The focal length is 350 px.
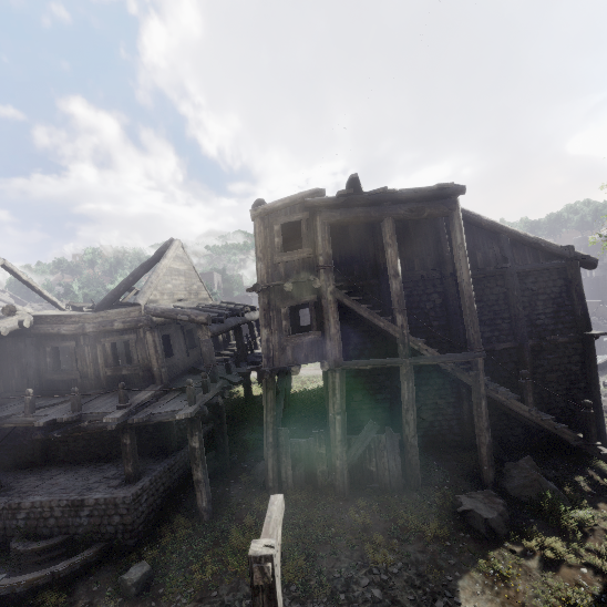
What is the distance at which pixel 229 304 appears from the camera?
24.1m

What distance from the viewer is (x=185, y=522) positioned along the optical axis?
10538mm

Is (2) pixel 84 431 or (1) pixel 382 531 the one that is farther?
(2) pixel 84 431

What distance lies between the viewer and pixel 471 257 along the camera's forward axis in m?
13.9

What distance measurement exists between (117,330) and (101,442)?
428cm

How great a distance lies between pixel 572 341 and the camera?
44.0ft

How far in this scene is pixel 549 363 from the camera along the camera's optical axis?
1341cm

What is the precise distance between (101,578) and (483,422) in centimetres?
1179

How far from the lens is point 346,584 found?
8.32 m

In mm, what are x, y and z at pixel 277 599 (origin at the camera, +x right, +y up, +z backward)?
(-285, -3256, -3797)

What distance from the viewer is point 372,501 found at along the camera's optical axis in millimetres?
10569

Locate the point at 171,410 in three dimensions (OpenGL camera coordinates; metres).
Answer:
(-4.01, -3.25, -10.71)

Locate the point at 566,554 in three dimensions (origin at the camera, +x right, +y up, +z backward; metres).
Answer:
(6.63, -6.32, -8.65)

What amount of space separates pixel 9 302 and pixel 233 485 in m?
47.1

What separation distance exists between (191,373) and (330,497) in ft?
26.0

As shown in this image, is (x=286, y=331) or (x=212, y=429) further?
(x=212, y=429)

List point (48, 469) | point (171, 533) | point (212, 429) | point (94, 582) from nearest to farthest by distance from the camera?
1. point (94, 582)
2. point (171, 533)
3. point (48, 469)
4. point (212, 429)

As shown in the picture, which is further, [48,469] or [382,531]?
[48,469]

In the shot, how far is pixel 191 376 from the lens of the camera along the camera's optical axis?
15.1 meters

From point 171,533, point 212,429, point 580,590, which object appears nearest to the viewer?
point 580,590

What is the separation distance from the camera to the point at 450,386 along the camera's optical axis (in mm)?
13567

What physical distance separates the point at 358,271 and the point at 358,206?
260 centimetres

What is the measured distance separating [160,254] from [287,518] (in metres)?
12.7
